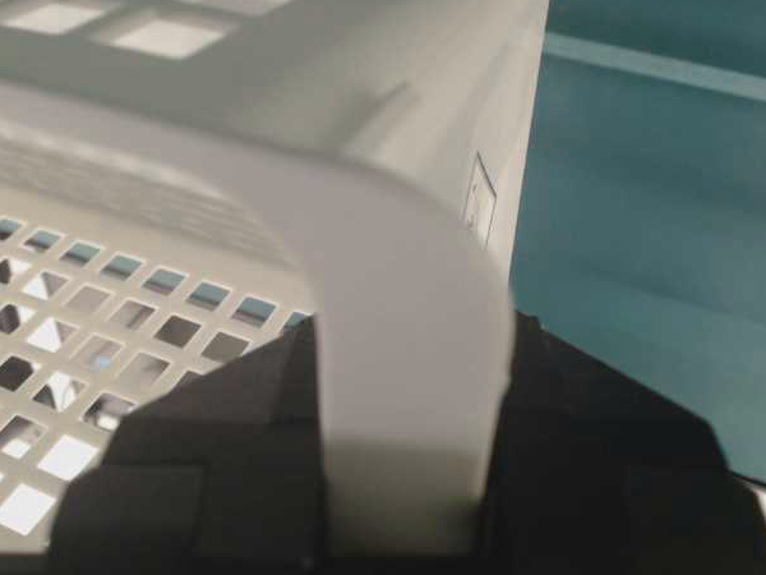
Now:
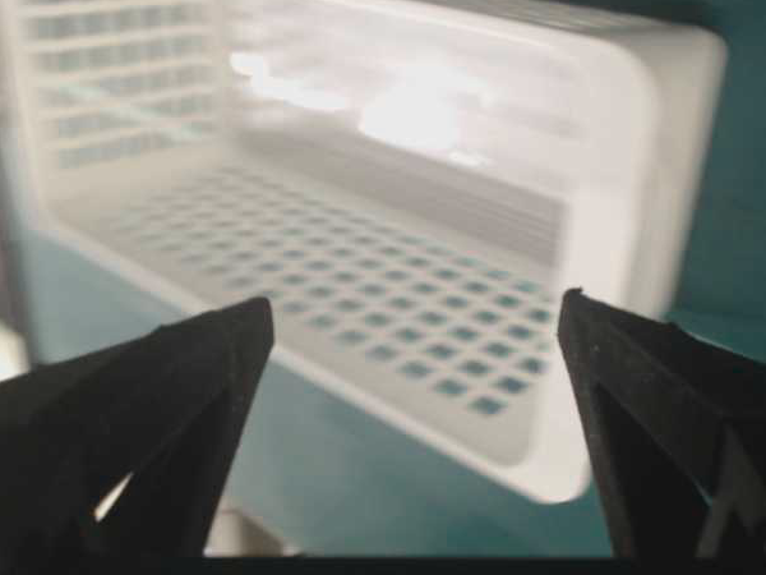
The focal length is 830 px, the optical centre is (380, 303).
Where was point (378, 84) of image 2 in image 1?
out of view
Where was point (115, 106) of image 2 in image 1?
out of view
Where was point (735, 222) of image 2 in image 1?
out of view
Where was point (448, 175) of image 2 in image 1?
out of view
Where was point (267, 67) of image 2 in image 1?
out of view
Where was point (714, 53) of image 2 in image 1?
out of view
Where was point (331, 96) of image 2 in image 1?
out of view
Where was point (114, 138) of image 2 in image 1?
out of view
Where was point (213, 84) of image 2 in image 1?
out of view
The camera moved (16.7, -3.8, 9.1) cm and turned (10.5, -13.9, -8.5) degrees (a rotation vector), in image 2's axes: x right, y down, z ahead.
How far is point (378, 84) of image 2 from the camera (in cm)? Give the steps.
Same point in image 1: out of view, so can't triangulate
Estimated depth ≈ 38.0 cm
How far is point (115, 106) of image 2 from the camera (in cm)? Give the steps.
Same point in image 1: out of view, so can't triangulate
Estimated depth ≈ 40.7 cm
